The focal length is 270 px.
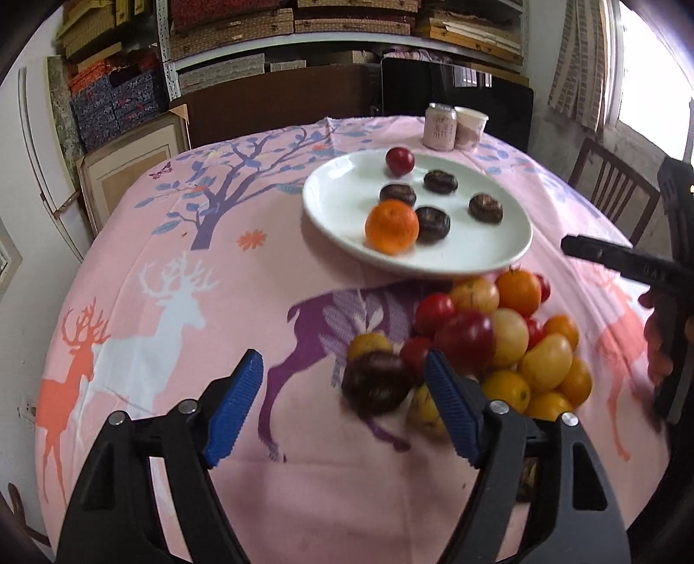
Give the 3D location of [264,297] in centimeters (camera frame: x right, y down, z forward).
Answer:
(-6.6, 1.0, 21.8)

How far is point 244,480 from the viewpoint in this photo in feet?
0.40

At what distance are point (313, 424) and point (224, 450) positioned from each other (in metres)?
0.09

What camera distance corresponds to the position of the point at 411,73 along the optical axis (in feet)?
2.86

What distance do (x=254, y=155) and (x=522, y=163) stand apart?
53.4cm

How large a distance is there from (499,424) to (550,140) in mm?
1798

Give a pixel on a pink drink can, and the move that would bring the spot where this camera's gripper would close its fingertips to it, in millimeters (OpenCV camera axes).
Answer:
[439, 127], offset (183, -335, 288)

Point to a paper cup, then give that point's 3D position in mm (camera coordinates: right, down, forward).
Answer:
(471, 127), at (252, -312, 414)

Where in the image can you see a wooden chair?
(612, 191)

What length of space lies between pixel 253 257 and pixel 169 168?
42.3cm

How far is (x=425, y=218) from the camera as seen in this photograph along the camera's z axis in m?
0.24

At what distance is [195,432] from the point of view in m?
0.06

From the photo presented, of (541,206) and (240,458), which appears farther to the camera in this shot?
(541,206)

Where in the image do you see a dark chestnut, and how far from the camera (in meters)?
(376, 386), 0.138 meters

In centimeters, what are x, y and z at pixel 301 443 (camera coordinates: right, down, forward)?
(-2.6, 9.7, 14.2)

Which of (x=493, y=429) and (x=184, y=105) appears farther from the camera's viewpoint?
(x=184, y=105)

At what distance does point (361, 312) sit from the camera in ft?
0.68

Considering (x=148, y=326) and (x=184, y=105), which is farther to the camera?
(x=184, y=105)

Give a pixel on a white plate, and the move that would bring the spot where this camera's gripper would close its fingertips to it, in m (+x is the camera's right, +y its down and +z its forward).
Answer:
[338, 204], offset (-0.004, -0.127, 0.161)

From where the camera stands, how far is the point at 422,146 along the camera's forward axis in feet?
1.52

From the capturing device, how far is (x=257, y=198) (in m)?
0.33

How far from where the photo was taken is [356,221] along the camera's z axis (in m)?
0.28

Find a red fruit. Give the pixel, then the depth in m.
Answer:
(400, 161), 0.320 m
